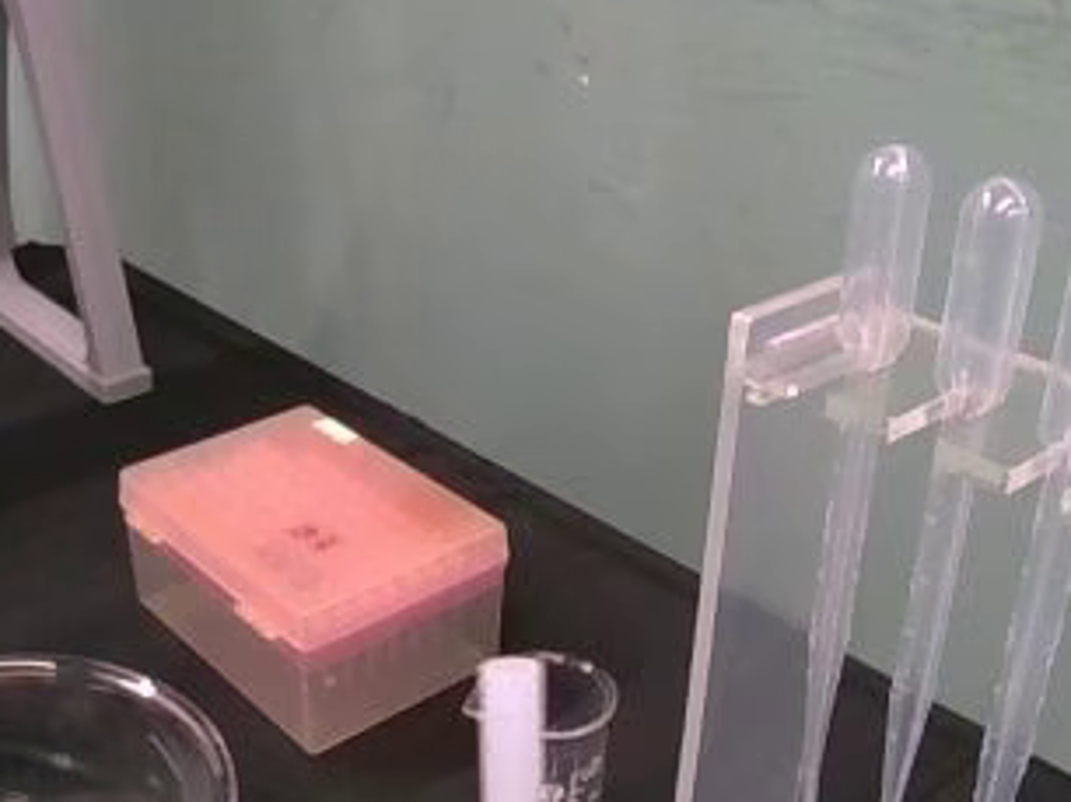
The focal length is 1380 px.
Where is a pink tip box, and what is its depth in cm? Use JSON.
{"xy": [330, 576], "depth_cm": 42.7}
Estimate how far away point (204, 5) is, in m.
1.189
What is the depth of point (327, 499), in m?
0.468
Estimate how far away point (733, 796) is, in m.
0.326
